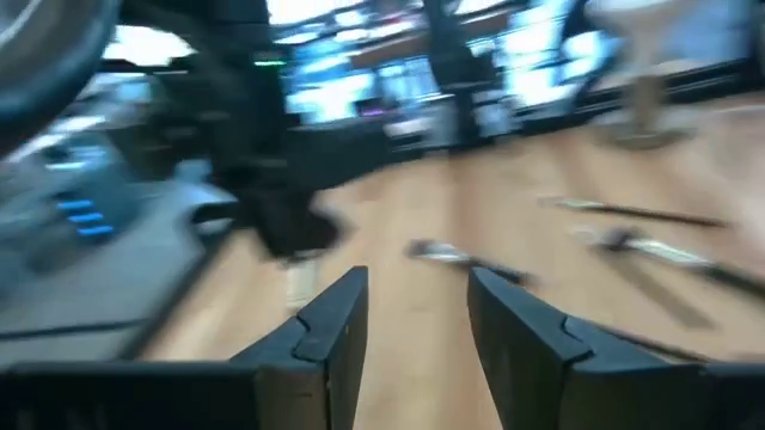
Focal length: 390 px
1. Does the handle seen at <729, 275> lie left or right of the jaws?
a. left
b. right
b. right
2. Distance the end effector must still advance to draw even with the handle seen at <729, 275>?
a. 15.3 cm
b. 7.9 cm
a. 15.3 cm
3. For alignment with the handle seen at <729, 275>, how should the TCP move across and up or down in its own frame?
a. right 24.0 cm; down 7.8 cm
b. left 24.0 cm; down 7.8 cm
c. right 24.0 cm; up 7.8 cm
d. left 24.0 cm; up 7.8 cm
a. right 24.0 cm; down 7.8 cm
